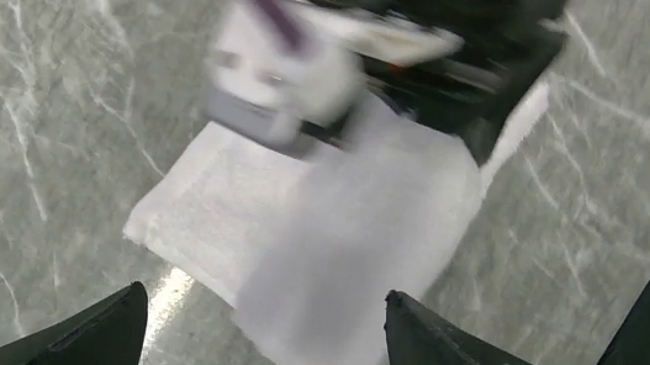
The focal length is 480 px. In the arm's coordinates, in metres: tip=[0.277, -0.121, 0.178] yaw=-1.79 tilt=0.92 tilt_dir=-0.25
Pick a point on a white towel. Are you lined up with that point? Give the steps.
White towel: at (304, 244)
Spot straight below the gripper: (268, 278)
Error right in the image: about 0.023 m
Error up in the image: about 0.022 m
Image right, in the arm's axes = (cos(yaw), sin(yaw)) = (cos(-1.79), sin(-1.79)) = (-0.217, -0.976)
Image up, in the arm's axes = (-sin(yaw), cos(yaw)) = (0.976, -0.217)
Move = error right * image right + error up * image up = 0.023 * (-0.217, -0.976) + 0.022 * (0.976, -0.217) = (0.016, -0.027) m
Goal = tip + move = (0.277, -0.121) + (0.016, -0.027) = (0.293, -0.148) m
Distance to move = sqrt(0.016^2 + (-0.027)^2) = 0.031 m
Lined up (within 0.02 m)? 0.031 >= 0.02, so no
